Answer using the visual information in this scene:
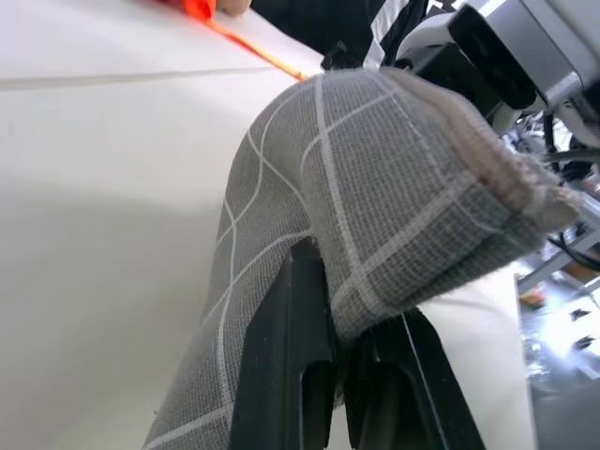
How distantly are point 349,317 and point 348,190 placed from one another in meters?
0.023

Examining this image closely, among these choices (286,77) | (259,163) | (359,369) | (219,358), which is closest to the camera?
(359,369)

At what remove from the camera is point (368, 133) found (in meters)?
0.072

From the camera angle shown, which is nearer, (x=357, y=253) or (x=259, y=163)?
(x=357, y=253)

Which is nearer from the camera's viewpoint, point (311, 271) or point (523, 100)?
point (311, 271)

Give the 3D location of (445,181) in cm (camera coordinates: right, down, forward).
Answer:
(2.2, -0.7, 5.7)

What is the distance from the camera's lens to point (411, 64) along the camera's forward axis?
173mm

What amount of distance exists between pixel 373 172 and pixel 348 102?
24 mm

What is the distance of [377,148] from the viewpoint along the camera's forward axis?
0.225 feet

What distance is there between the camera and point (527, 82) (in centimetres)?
14.0

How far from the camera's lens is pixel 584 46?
0.431 feet

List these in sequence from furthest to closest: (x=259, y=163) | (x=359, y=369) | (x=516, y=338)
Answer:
(x=516, y=338), (x=259, y=163), (x=359, y=369)

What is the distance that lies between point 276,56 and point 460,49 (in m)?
0.485

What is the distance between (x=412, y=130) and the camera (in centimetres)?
6.6

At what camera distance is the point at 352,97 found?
83mm

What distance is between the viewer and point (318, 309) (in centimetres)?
6.0

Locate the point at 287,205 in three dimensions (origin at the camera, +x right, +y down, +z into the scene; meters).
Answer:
(-0.004, -0.006, 0.111)

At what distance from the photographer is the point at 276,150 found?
0.388 feet

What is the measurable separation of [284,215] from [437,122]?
2.20 inches

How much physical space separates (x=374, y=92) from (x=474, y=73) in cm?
10.1

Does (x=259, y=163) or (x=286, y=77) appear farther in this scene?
(x=286, y=77)

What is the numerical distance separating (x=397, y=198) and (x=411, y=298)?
16mm

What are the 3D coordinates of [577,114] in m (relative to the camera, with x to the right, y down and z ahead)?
(0.129, -0.052, 0.170)
